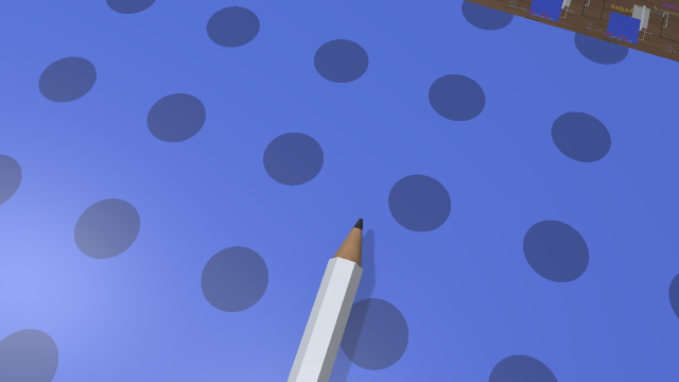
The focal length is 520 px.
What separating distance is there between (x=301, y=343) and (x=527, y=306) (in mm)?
71

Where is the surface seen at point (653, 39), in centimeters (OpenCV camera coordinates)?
(64.6, -31.2, 106.7)

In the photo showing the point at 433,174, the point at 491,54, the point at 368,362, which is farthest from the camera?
the point at 491,54

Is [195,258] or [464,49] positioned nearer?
[195,258]

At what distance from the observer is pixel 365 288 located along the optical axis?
16.2 cm

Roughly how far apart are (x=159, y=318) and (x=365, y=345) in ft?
0.21

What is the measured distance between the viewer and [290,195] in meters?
0.18

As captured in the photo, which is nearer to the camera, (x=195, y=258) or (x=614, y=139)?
(x=195, y=258)

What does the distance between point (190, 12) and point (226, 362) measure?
0.14 m

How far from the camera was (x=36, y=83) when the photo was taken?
0.20 meters

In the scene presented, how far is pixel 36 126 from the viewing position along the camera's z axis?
186 millimetres

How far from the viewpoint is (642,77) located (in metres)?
0.20

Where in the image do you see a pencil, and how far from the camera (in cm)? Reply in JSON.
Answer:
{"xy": [330, 312], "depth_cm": 14.9}

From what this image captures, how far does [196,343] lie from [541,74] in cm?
15.6

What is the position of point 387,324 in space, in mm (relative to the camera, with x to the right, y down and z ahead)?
(15, 41, 158)

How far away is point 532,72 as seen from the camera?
199 millimetres

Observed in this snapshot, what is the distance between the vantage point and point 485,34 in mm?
207

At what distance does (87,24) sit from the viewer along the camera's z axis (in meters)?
0.21
